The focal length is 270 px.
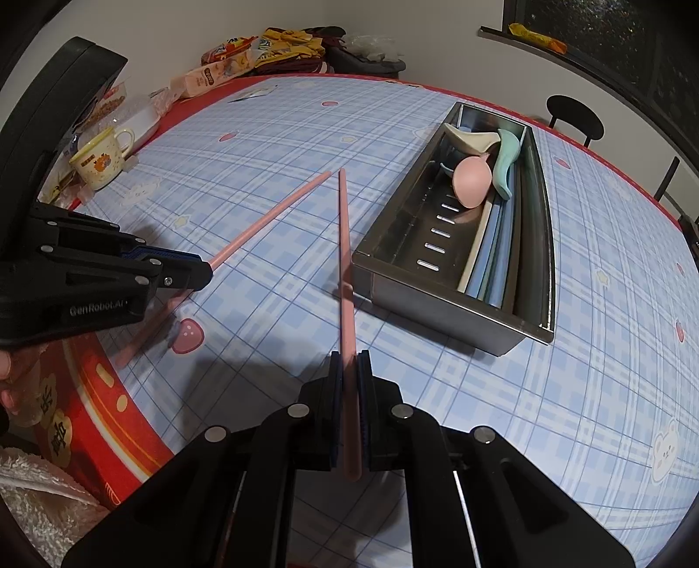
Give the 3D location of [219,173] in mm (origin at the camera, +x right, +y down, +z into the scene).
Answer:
(-133, -123, 239)

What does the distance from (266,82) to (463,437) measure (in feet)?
2.367

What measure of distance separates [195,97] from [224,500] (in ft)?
2.869

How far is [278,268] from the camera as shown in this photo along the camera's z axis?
0.540 feet

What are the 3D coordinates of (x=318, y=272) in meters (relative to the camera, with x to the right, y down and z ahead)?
(-0.018, -0.011, 0.161)

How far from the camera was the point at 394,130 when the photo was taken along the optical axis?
0.269m

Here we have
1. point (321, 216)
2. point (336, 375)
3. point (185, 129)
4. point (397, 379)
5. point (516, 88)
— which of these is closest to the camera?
point (336, 375)

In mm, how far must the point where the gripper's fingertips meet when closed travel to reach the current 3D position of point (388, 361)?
19

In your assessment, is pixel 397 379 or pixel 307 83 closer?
pixel 397 379

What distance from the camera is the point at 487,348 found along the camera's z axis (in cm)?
12.5

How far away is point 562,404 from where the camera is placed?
0.106m

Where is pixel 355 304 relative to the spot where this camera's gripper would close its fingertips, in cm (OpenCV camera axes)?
(0.3, -2.9, 2.0)

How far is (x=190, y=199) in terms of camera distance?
0.218 meters

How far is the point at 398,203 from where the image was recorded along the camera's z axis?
13.5 centimetres

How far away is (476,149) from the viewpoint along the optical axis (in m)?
0.175

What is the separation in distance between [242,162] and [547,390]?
1.061 ft

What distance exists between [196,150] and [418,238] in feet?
1.028

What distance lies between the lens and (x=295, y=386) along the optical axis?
12.5cm

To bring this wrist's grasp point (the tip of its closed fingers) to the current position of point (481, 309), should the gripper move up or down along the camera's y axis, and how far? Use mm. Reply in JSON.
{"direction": "up", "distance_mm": 29}

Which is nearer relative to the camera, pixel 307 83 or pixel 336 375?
pixel 336 375

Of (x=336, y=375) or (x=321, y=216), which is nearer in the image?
(x=336, y=375)

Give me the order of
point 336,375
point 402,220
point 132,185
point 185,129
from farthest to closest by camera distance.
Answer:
point 185,129, point 132,185, point 402,220, point 336,375

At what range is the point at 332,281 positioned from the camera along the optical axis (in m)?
0.158

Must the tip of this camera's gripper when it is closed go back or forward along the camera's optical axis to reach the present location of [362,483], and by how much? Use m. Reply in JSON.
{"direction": "back", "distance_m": 0.031}

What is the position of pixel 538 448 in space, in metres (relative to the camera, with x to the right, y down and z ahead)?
(0.099, 0.083, 0.096)

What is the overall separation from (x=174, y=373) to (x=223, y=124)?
1.255 ft

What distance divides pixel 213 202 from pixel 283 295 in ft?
0.426
